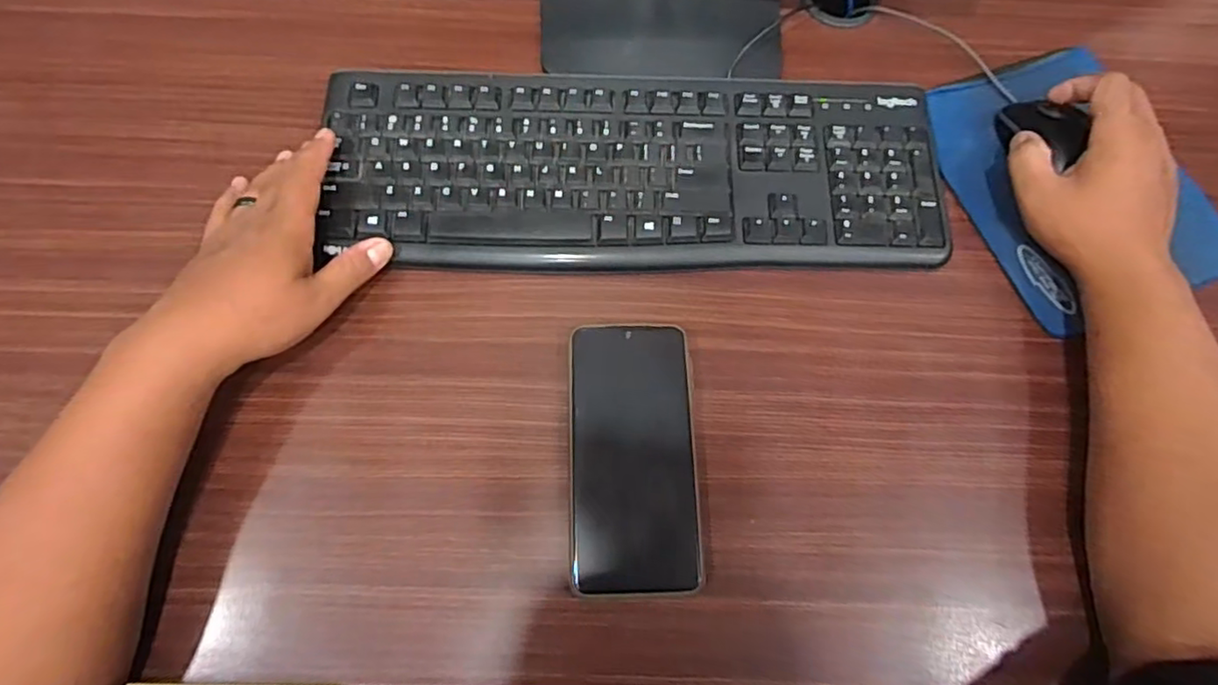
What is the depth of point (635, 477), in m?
0.380
